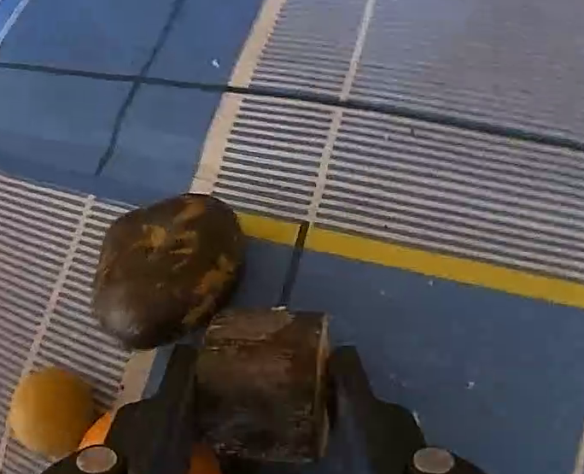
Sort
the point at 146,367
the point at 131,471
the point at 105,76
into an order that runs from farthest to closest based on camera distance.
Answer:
the point at 105,76 > the point at 146,367 > the point at 131,471

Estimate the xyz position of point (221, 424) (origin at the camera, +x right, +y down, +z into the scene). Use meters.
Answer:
(-0.015, 0.041, 0.110)

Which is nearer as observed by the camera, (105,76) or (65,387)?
(65,387)

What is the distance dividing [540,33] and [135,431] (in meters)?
0.180

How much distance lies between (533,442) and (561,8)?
15.3 cm

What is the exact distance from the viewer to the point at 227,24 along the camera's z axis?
197 millimetres

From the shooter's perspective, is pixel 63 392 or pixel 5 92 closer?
pixel 63 392

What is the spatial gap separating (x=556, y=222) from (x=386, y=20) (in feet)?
0.314

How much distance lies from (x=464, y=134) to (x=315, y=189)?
0.168 ft

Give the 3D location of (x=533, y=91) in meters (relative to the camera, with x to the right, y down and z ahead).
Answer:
(0.082, -0.048, 0.160)

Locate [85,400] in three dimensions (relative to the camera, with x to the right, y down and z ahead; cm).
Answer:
(-6.1, 4.9, 14.2)

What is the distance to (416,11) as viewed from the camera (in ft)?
0.594

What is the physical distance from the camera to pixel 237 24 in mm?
196

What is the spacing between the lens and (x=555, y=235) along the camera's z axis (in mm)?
144

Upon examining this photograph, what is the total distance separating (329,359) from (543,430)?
0.067 metres

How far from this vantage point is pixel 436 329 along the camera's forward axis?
0.143 meters

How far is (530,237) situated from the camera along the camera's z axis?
0.145m

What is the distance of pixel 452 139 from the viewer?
0.161 meters

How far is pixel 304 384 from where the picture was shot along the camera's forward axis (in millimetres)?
107

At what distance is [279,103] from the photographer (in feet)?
0.583

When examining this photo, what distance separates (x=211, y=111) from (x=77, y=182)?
57mm

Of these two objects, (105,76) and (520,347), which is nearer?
(520,347)

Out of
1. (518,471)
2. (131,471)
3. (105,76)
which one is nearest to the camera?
(131,471)
